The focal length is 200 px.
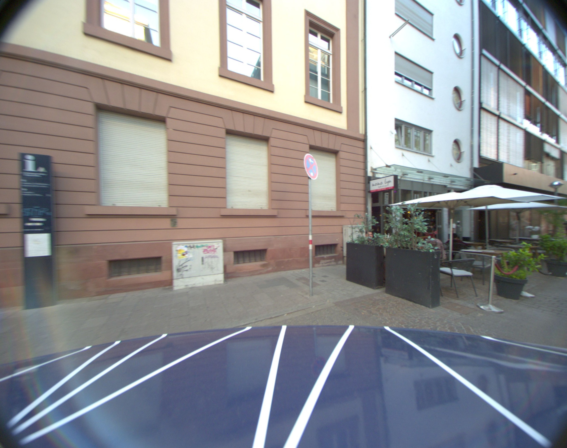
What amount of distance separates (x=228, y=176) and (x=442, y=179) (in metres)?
10.6

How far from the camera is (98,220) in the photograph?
4.15 meters

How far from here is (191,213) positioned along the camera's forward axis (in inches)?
197

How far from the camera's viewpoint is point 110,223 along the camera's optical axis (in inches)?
169

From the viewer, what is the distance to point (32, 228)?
357 centimetres

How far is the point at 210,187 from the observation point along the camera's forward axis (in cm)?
517

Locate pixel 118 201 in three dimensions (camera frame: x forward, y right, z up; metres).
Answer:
(4.54, -3.78, 0.56)

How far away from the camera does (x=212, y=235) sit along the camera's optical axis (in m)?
5.23

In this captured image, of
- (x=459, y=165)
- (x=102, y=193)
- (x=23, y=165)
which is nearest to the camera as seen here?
(x=23, y=165)

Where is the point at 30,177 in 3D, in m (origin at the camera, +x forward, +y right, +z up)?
(3.53, -4.51, 0.86)

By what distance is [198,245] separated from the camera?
5058 mm

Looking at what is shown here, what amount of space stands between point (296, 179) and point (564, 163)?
3005 centimetres

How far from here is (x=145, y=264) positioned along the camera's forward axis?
4579 mm

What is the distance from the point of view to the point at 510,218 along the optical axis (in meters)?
13.9

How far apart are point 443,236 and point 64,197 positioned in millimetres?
14083

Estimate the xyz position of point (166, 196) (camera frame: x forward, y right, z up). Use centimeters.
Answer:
(473, -280, 70)

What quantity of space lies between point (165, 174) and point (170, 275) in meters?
2.39

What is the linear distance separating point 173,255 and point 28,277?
2.28 metres

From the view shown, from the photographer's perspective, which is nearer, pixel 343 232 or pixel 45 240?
pixel 45 240

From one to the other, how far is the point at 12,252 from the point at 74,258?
882 mm

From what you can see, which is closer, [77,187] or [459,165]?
[77,187]

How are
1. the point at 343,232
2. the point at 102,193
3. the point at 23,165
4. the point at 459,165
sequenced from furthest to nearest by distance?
the point at 459,165 → the point at 343,232 → the point at 102,193 → the point at 23,165

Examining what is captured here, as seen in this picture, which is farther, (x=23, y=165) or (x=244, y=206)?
(x=244, y=206)
